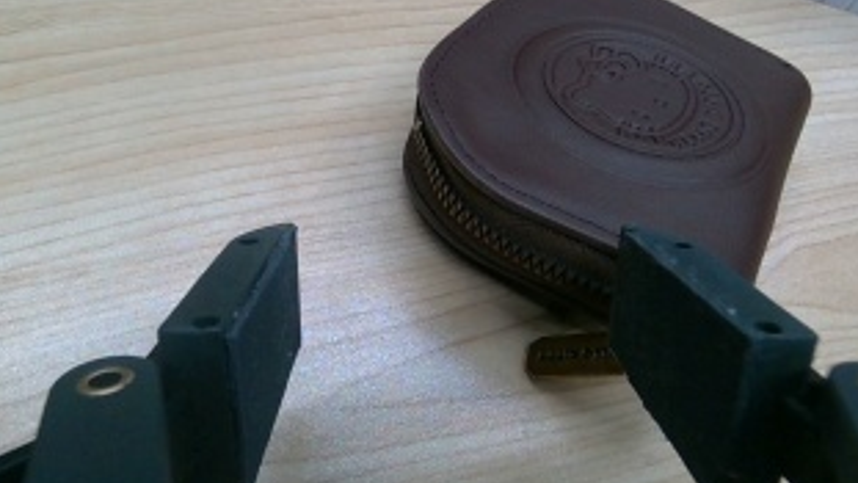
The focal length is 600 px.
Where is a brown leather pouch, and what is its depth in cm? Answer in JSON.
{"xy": [608, 117], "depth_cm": 13.8}
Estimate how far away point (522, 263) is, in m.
0.128
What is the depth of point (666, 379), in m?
0.084
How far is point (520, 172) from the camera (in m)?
0.124
